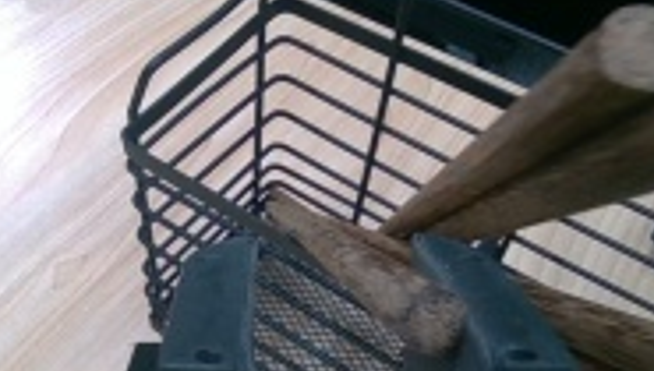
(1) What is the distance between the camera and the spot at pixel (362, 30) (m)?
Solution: 0.248
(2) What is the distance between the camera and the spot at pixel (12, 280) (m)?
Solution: 0.318
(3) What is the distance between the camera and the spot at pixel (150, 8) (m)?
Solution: 0.456
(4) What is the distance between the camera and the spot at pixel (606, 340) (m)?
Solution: 0.084
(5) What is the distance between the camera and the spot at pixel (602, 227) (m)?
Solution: 0.375
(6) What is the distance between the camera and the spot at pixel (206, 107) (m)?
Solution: 0.404
